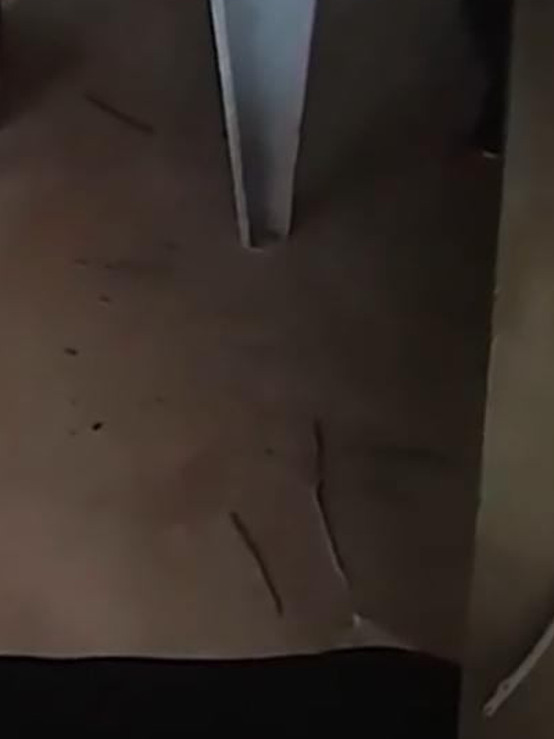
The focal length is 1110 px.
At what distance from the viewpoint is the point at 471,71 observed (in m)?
1.200

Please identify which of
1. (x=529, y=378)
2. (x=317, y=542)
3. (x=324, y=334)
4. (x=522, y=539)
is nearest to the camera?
(x=522, y=539)

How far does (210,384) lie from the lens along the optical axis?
111.5cm

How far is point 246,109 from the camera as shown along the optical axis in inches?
43.87

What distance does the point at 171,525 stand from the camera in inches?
40.64

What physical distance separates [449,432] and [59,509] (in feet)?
1.207

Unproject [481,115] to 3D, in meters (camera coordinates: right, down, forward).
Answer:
(0.227, -0.282, 1.206)

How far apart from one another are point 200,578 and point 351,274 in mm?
373

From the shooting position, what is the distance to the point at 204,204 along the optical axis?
1.199 meters

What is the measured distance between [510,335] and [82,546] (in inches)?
22.45

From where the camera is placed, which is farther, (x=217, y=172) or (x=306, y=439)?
(x=217, y=172)

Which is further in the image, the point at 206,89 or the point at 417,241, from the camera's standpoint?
the point at 206,89

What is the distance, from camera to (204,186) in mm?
1215

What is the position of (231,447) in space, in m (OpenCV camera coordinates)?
(-0.043, 0.074, 1.076)

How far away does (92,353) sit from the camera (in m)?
1.112

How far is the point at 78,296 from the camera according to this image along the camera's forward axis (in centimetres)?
113.7

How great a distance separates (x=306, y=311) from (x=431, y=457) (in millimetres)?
212

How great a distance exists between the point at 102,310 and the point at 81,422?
0.421ft

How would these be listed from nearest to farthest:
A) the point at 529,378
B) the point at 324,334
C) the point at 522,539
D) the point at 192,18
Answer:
the point at 522,539
the point at 529,378
the point at 324,334
the point at 192,18

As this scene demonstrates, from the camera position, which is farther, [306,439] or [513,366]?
[306,439]

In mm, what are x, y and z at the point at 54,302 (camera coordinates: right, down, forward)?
(-222, -68, 1125)

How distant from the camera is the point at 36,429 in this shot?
3.440 feet

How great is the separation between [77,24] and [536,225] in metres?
1.003
